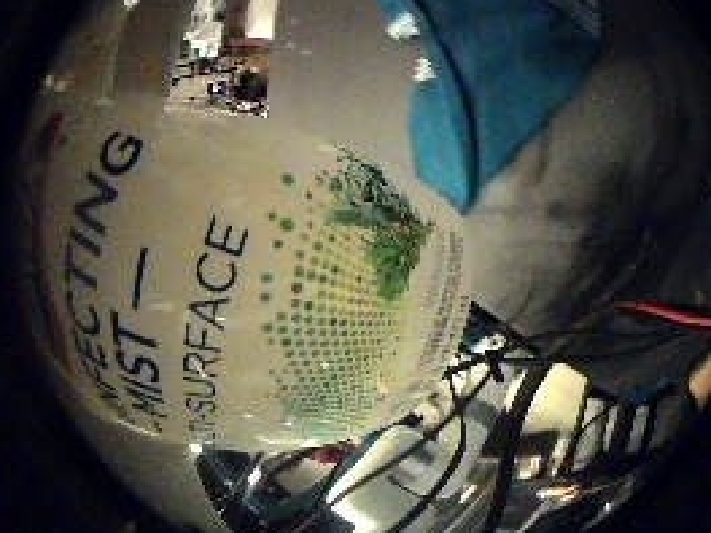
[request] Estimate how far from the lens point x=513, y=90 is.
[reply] 3.9 inches
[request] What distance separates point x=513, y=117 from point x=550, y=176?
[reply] 2.8 inches
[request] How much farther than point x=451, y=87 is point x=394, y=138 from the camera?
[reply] 4.3 inches
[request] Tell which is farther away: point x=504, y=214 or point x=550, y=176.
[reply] point x=504, y=214
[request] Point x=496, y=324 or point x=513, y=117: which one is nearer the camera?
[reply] point x=513, y=117
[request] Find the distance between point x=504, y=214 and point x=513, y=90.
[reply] 5.2 inches
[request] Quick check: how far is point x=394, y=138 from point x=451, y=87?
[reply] 4.6 inches
